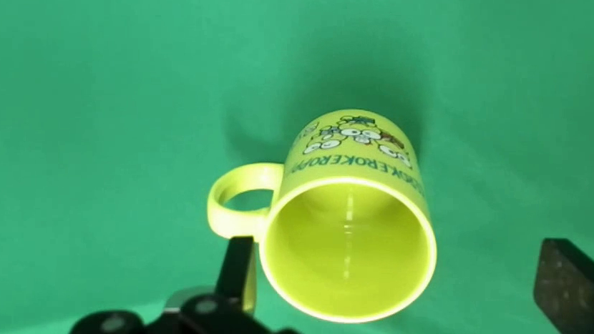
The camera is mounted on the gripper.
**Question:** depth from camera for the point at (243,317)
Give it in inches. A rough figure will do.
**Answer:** Close to 4 inches.

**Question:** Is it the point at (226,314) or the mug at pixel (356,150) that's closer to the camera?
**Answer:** It looks like the point at (226,314) is nearer.

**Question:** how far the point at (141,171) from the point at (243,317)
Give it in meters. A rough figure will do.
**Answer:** That's roughly 0.26 meters.

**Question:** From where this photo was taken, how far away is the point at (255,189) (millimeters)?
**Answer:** I'd say 327 millimeters.

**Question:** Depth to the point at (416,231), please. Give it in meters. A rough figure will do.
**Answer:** About 0.28 meters.

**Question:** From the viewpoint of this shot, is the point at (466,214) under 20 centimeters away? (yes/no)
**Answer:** no

